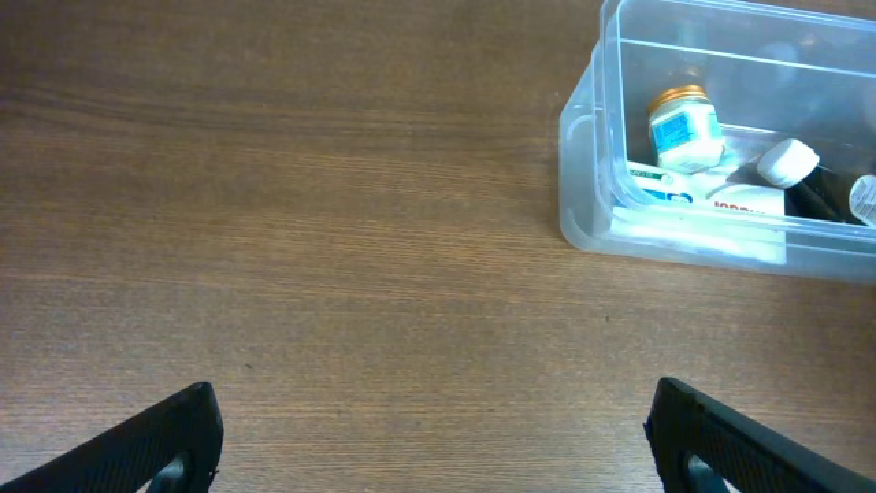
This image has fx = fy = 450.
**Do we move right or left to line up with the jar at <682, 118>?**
Right

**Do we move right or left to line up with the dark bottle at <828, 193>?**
Right

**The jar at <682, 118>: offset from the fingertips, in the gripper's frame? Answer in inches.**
Right by 6.3 in, up by 0.8 in, forward by 8.9 in

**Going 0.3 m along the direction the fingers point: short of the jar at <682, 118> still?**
No

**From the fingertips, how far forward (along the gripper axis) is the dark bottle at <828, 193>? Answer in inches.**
8.4 in

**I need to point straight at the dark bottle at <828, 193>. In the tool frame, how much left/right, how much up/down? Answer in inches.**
Right by 10.4 in, down by 1.0 in

